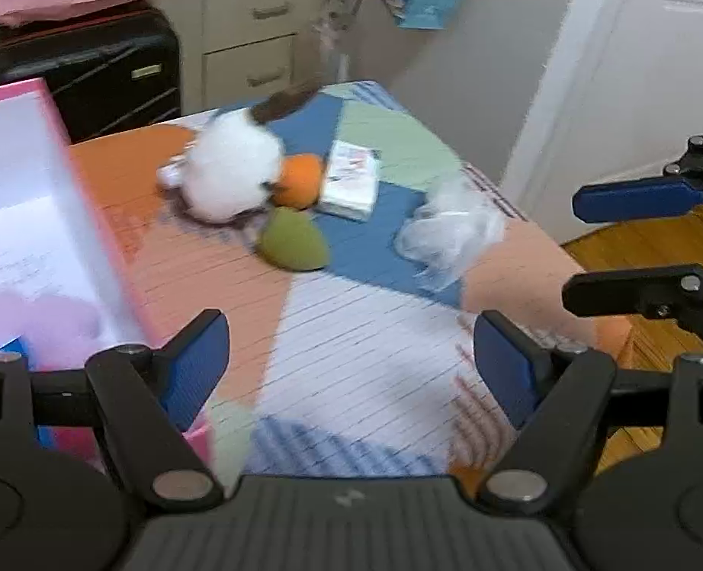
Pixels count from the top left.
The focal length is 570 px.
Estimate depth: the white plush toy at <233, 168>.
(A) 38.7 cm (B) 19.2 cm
A
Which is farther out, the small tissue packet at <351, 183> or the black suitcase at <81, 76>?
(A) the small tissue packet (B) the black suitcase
B
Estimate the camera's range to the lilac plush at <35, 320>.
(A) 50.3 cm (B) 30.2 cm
B
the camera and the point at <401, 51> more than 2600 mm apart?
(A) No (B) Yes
A
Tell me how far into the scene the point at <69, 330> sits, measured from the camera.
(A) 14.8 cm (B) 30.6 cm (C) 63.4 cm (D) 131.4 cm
B
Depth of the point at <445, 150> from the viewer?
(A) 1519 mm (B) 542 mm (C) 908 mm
B
